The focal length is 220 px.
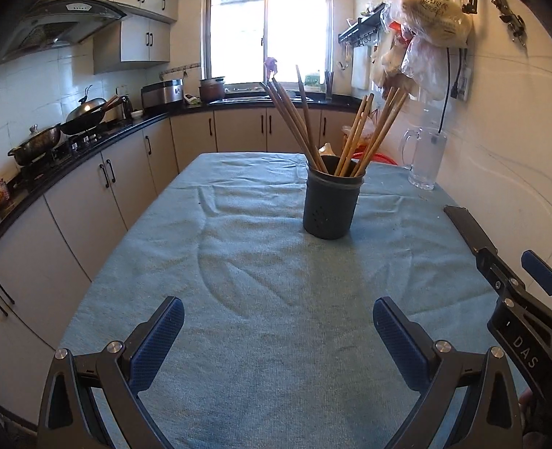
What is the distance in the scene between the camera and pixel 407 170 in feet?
1.89

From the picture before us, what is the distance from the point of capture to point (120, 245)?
29.2 centimetres

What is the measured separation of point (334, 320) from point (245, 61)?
7.151 ft

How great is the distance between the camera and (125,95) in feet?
4.46

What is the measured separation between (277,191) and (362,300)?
0.27 m

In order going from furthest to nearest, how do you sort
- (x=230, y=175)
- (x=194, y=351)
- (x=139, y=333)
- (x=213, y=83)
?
(x=213, y=83), (x=230, y=175), (x=194, y=351), (x=139, y=333)

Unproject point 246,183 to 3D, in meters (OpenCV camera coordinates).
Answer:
(-0.060, -0.085, 0.456)

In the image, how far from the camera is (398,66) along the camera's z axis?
69.3 cm

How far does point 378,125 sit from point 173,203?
1.208 feet

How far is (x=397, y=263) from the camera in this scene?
0.28 m

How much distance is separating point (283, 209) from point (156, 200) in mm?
255

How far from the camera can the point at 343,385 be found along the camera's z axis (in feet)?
0.50

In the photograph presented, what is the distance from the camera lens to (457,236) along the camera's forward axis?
1.074ft

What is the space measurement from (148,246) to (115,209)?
3.007ft

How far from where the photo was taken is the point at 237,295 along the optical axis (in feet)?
0.78

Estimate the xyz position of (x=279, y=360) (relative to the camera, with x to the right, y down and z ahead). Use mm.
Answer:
(3, 124, 177)

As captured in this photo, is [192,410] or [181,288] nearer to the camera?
[192,410]

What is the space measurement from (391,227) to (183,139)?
158.4 centimetres

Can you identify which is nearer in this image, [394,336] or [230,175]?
[394,336]

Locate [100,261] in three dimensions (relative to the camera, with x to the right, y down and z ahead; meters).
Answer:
(-0.849, 0.170, 0.825)

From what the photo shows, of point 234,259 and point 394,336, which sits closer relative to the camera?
point 394,336

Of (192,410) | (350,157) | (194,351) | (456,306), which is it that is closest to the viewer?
(192,410)

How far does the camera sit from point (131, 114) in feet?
4.32
